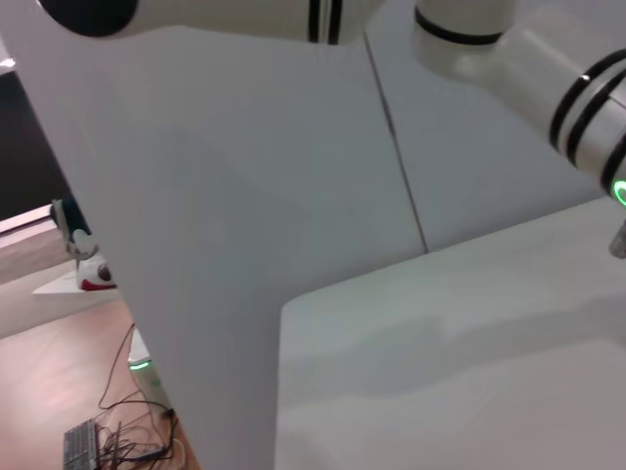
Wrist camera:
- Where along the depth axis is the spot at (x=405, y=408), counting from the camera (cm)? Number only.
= 43.6
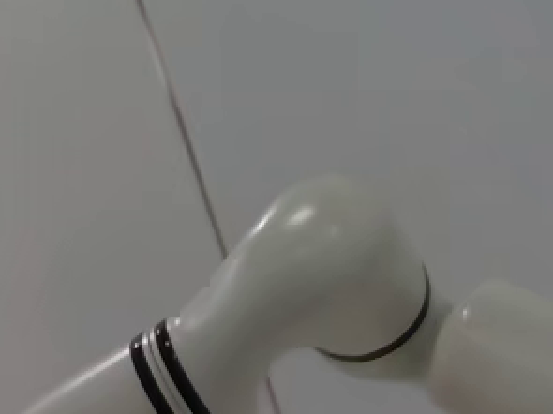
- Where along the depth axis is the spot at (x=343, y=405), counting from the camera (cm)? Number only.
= 82.2
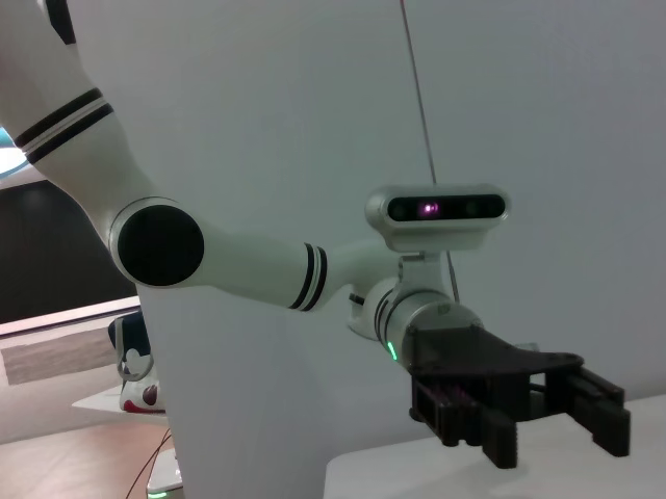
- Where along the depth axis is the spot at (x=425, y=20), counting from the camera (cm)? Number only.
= 74.4
